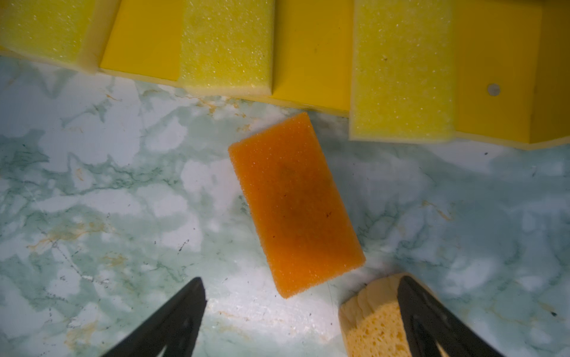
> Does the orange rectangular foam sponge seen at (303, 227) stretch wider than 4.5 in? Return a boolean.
false
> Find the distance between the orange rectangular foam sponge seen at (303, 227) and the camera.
15.3 cm
